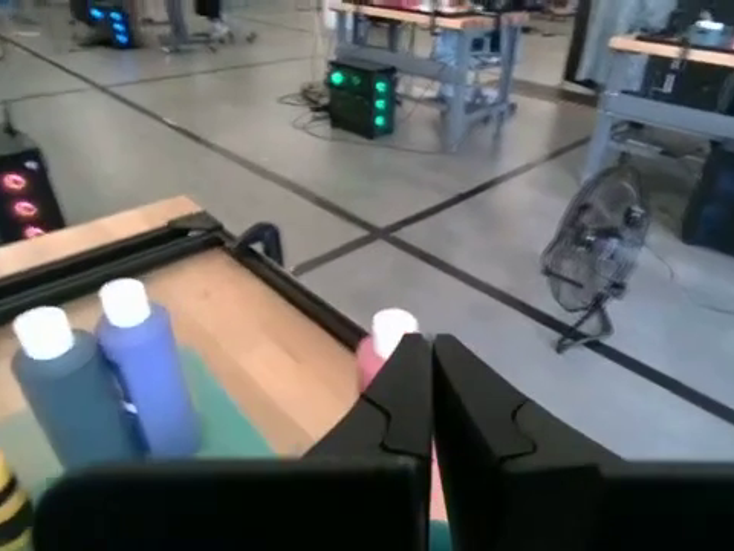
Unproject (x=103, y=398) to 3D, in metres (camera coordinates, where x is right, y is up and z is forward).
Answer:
(-0.183, -0.086, 0.351)

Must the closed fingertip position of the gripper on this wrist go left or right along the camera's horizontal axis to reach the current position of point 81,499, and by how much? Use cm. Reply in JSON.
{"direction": "left", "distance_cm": 3.4}

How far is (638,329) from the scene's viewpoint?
1871mm

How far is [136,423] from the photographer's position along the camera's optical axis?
1.258 ft

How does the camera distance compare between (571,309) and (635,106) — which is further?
(635,106)

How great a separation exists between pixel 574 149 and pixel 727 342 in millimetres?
2001

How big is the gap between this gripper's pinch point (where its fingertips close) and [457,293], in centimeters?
198.2

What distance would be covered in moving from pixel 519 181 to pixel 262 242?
8.510 feet

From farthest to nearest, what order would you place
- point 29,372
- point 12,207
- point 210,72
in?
1. point 210,72
2. point 12,207
3. point 29,372

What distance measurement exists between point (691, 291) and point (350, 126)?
2447 millimetres

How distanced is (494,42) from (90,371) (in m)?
3.592

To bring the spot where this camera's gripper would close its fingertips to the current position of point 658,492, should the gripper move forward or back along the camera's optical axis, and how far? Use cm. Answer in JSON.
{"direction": "back", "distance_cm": 7.6}

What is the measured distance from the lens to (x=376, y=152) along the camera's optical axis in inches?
130.66

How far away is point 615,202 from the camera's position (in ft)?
5.586

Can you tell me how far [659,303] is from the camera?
199.7 centimetres

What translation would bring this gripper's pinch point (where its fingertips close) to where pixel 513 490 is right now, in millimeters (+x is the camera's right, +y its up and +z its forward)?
(2, -7, -52)

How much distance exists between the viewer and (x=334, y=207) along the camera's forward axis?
2.655 meters

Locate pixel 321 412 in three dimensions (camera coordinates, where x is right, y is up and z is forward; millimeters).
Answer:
(-41, -127, 465)

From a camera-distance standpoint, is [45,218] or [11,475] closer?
[11,475]

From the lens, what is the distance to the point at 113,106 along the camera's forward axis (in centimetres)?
404.7

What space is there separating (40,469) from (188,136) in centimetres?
342.3

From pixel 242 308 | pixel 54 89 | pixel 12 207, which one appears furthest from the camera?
pixel 54 89

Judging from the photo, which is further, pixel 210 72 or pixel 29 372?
pixel 210 72

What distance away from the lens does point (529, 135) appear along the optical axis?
3.674 metres

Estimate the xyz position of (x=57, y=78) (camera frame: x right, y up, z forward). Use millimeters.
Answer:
(-2896, 1842, 4714)

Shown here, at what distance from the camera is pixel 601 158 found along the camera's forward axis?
2.817 metres

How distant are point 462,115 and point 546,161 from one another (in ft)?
2.096
